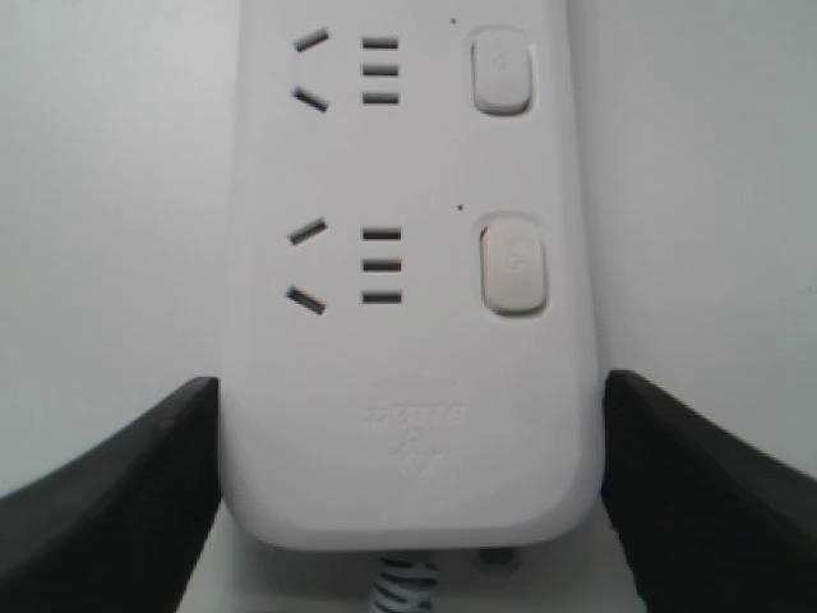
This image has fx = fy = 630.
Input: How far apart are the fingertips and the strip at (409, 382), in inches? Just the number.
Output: 0.9
